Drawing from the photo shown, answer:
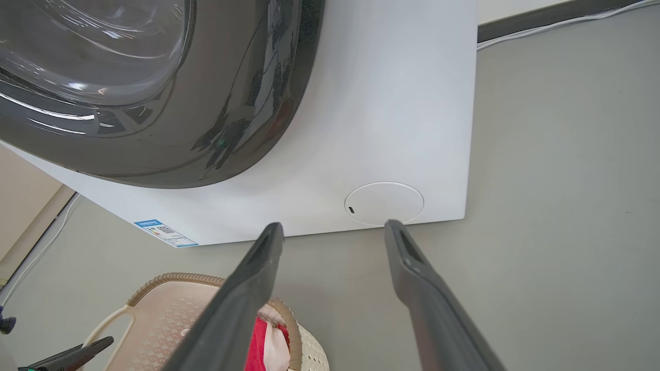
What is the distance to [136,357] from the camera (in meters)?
0.316

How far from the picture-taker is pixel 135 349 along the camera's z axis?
1.045ft

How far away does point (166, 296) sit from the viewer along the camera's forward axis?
0.344 m

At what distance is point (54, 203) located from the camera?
85.7cm

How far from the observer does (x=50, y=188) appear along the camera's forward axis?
84.0 centimetres
